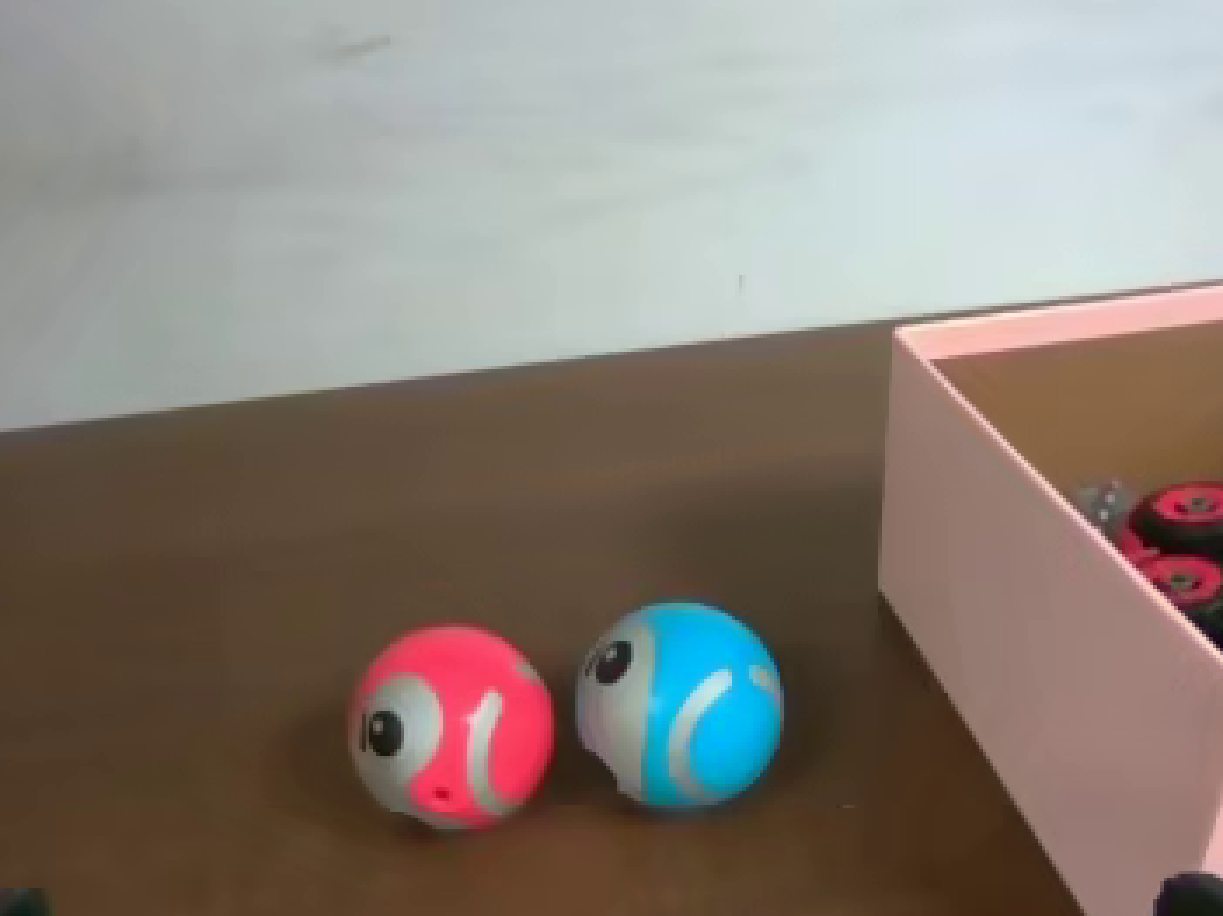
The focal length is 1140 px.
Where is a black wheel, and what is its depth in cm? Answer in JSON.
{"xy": [1196, 520], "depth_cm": 32.5}
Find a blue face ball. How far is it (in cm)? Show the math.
Pixel: (677, 691)
Endpoints: (576, 705), (782, 705)
Size in the image = 782 - 576 = 206 px
Physical size ~ 5.7 cm
Depth = focal length * physical size / size in the image = 1140 * 5.7 / 206 = 31.5 cm
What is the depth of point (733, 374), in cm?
59.2
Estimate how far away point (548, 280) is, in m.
0.602
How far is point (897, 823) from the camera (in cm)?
32.4
